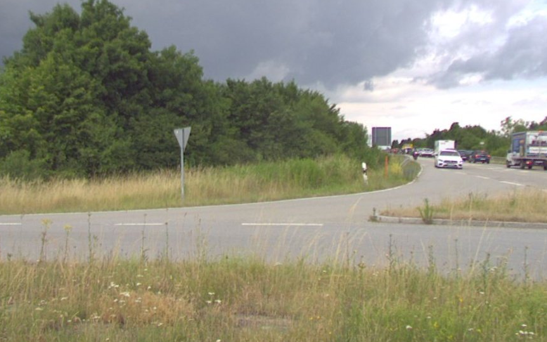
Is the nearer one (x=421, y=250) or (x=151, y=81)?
(x=421, y=250)

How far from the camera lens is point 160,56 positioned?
116 feet

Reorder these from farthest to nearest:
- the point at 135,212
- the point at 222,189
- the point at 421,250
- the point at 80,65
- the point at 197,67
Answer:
1. the point at 197,67
2. the point at 80,65
3. the point at 222,189
4. the point at 135,212
5. the point at 421,250

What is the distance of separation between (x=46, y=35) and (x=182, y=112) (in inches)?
338

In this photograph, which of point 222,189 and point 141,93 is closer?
point 222,189

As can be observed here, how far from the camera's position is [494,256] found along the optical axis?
9236mm

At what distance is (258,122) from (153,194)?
20.9 metres

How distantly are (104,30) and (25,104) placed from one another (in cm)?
652

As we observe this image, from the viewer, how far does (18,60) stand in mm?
32978

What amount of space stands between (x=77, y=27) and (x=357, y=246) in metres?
26.8

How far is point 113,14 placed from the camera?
3411 centimetres

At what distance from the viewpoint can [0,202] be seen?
18.1 m

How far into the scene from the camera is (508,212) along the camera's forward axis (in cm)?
1310

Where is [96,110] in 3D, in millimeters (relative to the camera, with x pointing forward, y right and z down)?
(29835, -8604, -2849)

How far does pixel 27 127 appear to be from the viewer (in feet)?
89.8

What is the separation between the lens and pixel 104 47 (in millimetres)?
30891

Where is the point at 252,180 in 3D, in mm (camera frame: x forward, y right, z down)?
(24153, -831, 349)

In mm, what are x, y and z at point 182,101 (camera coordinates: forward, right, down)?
(34054, -4975, -3705)

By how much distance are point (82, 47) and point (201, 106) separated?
7.19 meters

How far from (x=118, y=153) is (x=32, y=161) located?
4.05 meters

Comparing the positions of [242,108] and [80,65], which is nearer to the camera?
[80,65]

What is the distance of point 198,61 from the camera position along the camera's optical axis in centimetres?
3553

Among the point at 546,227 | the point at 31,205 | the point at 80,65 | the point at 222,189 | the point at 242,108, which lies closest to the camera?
the point at 546,227
